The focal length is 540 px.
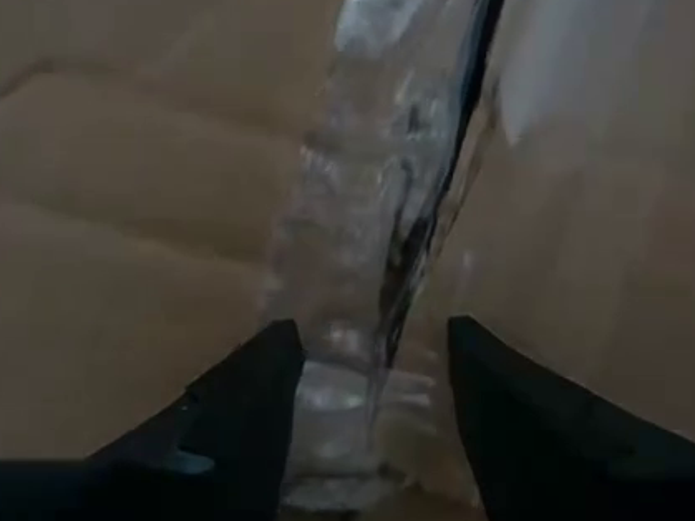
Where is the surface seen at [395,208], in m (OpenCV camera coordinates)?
(0.013, -0.014, 0.149)

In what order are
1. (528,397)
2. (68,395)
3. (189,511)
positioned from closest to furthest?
1. (189,511)
2. (528,397)
3. (68,395)

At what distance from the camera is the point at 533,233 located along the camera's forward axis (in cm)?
15.8

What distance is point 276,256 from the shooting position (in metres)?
0.142

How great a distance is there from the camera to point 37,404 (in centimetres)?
12.8

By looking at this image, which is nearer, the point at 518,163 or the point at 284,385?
the point at 284,385

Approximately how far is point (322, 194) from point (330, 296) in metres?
0.028

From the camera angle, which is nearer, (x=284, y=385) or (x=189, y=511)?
(x=189, y=511)

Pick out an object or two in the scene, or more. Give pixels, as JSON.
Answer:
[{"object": "clear tape strip", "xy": [369, 267]}]

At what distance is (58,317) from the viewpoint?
0.436ft

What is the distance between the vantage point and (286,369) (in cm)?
9.4

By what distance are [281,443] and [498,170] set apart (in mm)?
105

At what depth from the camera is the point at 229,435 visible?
63 mm

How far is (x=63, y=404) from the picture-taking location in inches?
5.03

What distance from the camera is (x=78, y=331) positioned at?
0.434 ft

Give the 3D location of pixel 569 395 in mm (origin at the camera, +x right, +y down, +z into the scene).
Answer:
(31, 19, 76)

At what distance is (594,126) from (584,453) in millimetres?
134
